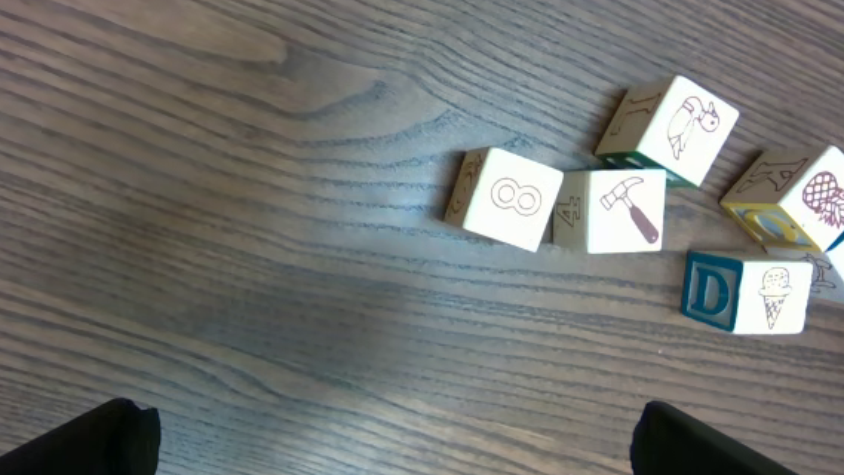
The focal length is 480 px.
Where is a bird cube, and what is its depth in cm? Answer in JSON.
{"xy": [678, 126], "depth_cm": 17.2}
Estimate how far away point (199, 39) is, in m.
0.18
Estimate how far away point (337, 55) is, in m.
0.18
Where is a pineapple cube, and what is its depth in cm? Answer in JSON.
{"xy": [797, 198], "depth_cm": 18.1}
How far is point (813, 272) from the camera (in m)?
0.20
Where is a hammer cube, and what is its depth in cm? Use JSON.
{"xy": [628, 210], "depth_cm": 17.4}
